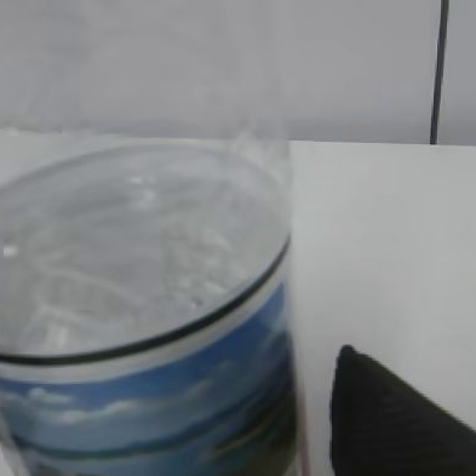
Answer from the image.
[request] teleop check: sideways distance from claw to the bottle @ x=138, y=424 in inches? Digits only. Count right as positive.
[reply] -0.1
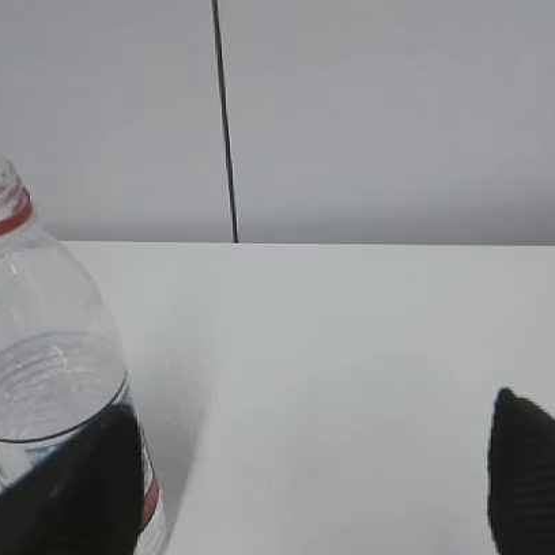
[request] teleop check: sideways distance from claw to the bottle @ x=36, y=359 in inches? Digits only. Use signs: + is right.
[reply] -4.0
